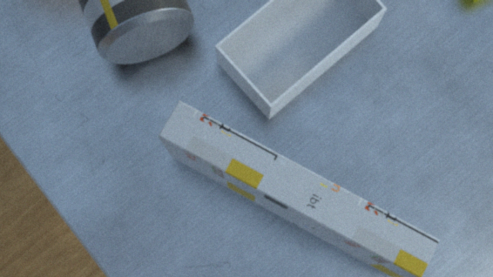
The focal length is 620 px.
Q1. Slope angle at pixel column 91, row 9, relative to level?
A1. ~51 deg

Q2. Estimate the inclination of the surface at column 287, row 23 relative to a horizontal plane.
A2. ~0 deg

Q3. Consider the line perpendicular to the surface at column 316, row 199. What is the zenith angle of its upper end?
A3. ~0 deg

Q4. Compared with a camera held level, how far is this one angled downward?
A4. ~78 deg

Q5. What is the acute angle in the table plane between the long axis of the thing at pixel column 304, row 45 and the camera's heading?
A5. ~48 deg

